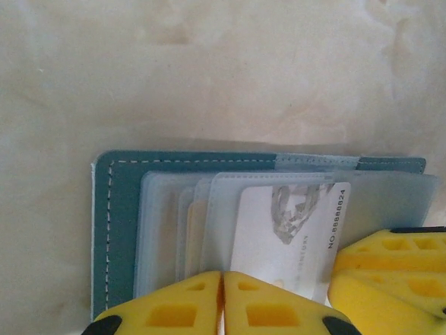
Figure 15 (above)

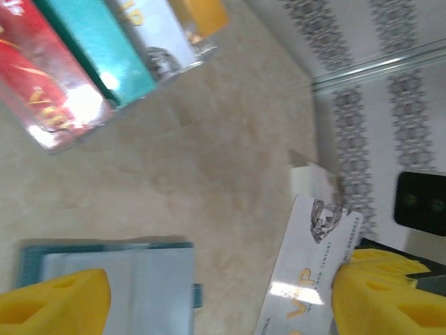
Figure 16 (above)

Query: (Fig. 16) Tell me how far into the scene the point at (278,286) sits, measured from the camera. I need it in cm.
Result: About 14.5 centimetres.
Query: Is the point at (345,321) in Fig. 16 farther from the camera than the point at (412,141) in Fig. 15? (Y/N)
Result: N.
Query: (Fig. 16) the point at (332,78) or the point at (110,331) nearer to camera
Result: The point at (110,331).
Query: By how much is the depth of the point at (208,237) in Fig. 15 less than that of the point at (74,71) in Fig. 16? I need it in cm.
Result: 8.7 centimetres.
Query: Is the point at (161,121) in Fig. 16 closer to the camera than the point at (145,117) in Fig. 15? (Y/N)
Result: N.
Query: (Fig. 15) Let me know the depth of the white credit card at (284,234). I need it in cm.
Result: About 10.6 centimetres.
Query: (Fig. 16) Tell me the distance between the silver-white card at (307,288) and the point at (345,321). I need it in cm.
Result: About 7.1 centimetres.
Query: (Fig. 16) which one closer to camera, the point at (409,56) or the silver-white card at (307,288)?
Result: The silver-white card at (307,288).
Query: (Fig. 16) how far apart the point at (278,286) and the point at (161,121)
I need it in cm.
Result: About 20.8 centimetres.
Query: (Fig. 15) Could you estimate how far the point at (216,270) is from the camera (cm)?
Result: About 9.4 centimetres.
